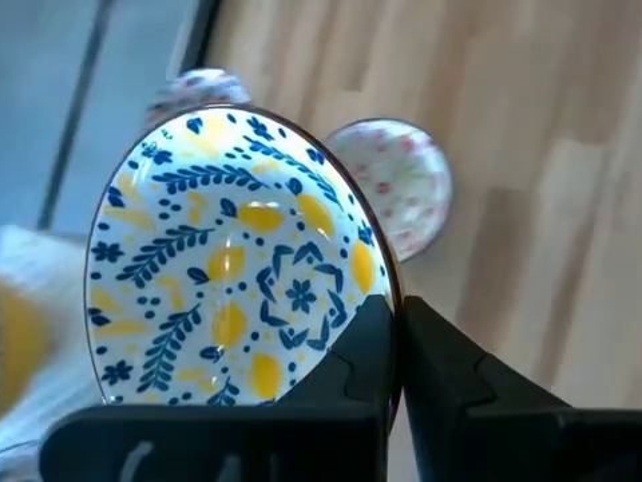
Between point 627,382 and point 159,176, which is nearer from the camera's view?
point 159,176

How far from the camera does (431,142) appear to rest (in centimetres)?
32.7

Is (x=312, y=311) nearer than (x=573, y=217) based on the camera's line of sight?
Yes

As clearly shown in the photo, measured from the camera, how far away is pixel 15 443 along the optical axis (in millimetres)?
314

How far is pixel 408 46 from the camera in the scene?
0.400m

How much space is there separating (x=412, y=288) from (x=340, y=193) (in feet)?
0.875

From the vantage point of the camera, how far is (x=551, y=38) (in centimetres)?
35.0

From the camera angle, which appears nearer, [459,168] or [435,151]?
[435,151]

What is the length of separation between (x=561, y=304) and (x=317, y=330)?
26.3cm

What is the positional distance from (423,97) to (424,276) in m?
0.163

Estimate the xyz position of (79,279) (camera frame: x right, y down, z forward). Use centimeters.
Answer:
(-16.3, 2.6, 30.8)

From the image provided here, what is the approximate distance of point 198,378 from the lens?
158mm

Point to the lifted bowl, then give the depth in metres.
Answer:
[236,259], 0.160 metres

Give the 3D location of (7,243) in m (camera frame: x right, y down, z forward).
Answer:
(-0.228, 0.002, 0.337)

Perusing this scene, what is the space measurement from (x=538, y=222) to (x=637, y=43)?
0.164 m

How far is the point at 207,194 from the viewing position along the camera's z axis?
0.153 meters

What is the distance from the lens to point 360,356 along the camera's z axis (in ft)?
0.235

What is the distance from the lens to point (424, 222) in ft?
1.140
